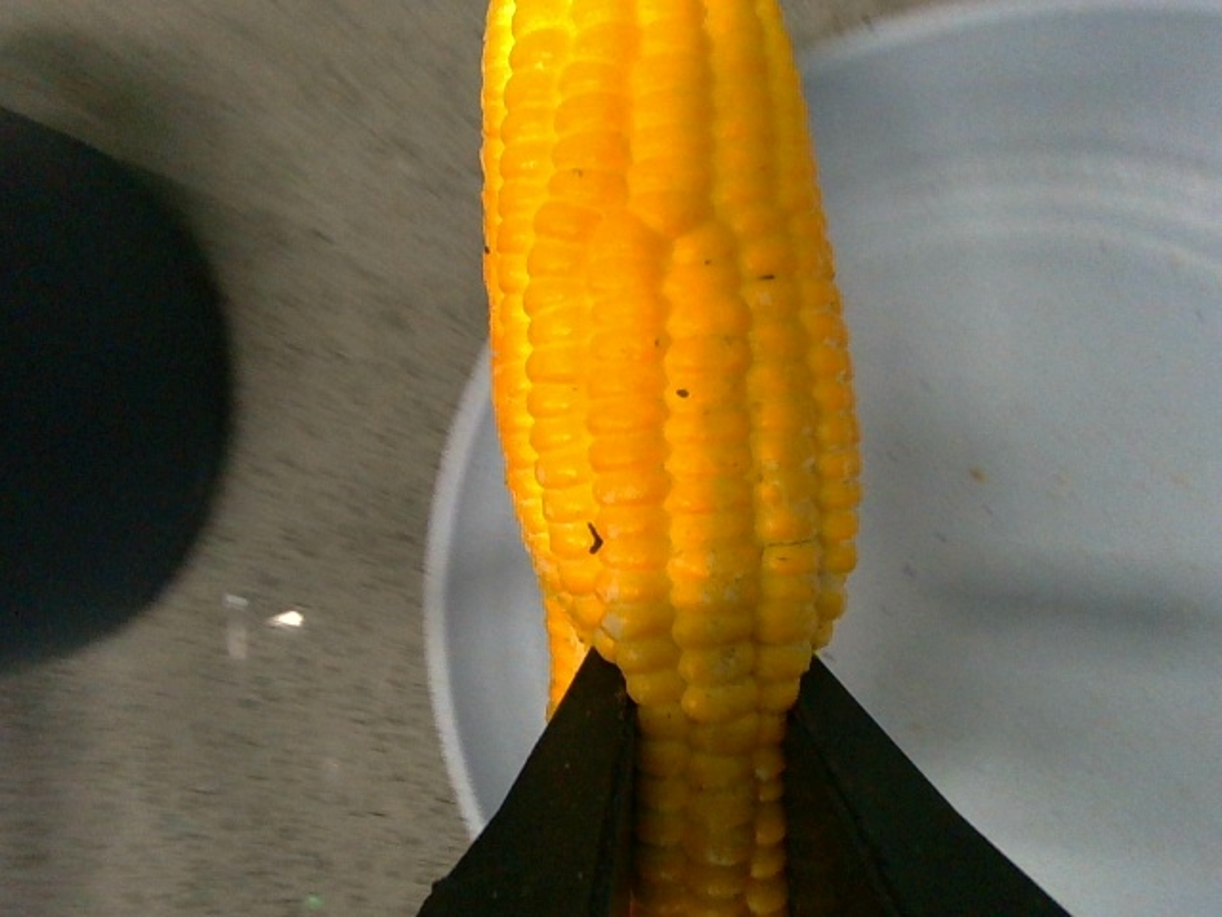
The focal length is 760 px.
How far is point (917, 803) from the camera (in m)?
0.069
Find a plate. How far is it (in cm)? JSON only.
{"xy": [1020, 157], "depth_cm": 15.4}
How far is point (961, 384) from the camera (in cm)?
15.9
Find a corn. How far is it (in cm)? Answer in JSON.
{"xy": [673, 386], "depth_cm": 7.9}
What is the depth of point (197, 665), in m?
0.234
